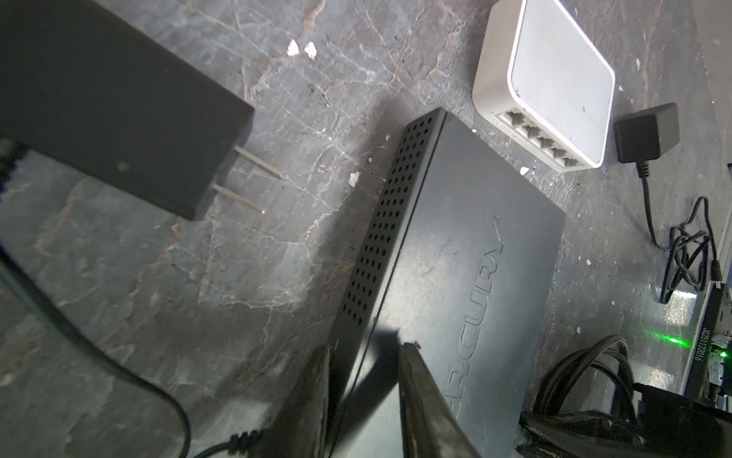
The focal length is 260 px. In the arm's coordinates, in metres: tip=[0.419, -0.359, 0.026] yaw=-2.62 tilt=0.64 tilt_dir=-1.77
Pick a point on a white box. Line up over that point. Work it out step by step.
White box: pixel (545, 77)
Spot straight below the gripper: (362, 365)
Offset right in the image ≈ 0.111 m
Offset up in the image ≈ 0.122 m
Image right, in the arm's axes = (cos(yaw), sin(yaw)) = (cos(-2.62), sin(-2.62)) = (-0.867, -0.498)
Image up, in the arm's axes = (-sin(yaw), cos(yaw)) = (0.498, -0.867)
Move = offset right × image right + offset up × image up = 0.111 × (-0.867, -0.498) + 0.122 × (0.498, -0.867) = (-0.035, -0.161) m
Goal = tip + move = (0.419, -0.359) + (-0.035, -0.161) = (0.384, -0.520) m
Length of the move = √((-0.035)² + (-0.161)²) = 0.165 m
Lined up to begin with (within 0.02 m)? 0.165 ≥ 0.02, so no
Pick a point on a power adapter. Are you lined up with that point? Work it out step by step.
Power adapter: pixel (646, 132)
Spot straight below the gripper: (362, 365)
Offset right in the image ≈ 0.258 m
Offset up in the image ≈ 0.112 m
Image right, in the arm's axes = (cos(yaw), sin(yaw)) = (cos(-2.62), sin(-2.62)) = (-0.867, -0.498)
Image up, in the arm's axes = (-sin(yaw), cos(yaw)) = (0.498, -0.867)
Move = offset right × image right + offset up × image up = 0.258 × (-0.867, -0.498) + 0.112 × (0.498, -0.867) = (-0.168, -0.226) m
Goal = tip + move = (0.419, -0.359) + (-0.168, -0.226) = (0.251, -0.585) m
Length of the move = √((-0.168)² + (-0.226)²) = 0.282 m
Lined up (within 0.02 m)? 0.282 ≥ 0.02, so no
